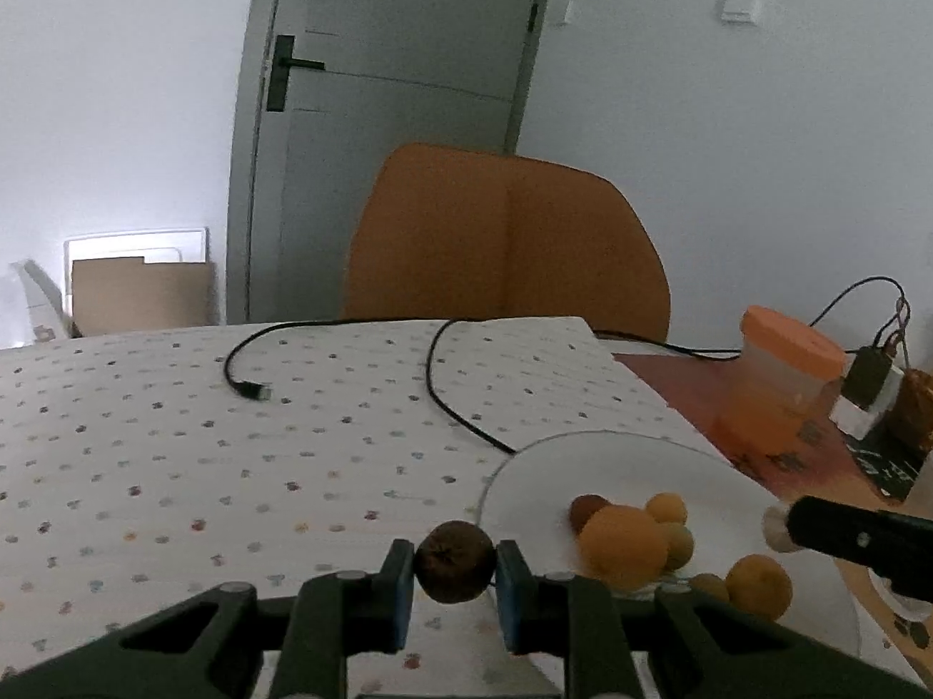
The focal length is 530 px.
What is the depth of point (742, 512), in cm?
28.1
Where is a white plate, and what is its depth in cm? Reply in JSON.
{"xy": [532, 490], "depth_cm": 26.2}
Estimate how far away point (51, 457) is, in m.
0.245
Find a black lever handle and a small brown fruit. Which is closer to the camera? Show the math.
Black lever handle: at (283, 48), depth ≈ 111.3 cm
Small brown fruit: at (457, 554), depth ≈ 13.4 cm
Compare the depths: 13.4 < 111.3
Closer: small brown fruit
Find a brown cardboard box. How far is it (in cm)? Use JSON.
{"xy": [124, 293], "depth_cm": 125.3}
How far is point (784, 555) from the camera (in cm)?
25.3
